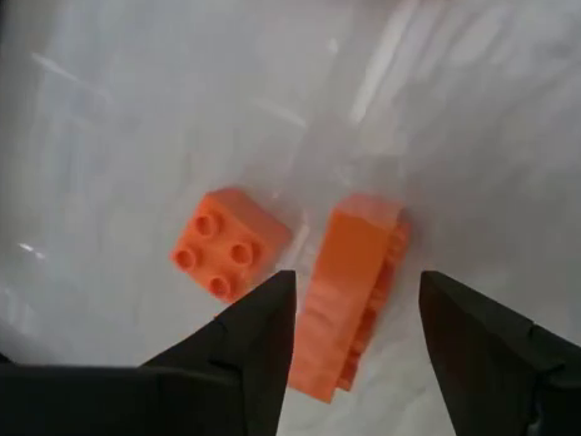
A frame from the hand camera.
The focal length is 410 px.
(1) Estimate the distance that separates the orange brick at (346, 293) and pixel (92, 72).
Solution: about 14.0 centimetres
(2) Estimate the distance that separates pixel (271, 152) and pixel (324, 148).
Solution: about 2.1 centimetres
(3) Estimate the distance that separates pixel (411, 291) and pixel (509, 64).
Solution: about 8.2 centimetres
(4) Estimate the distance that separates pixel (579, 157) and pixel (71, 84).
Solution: about 19.5 centimetres
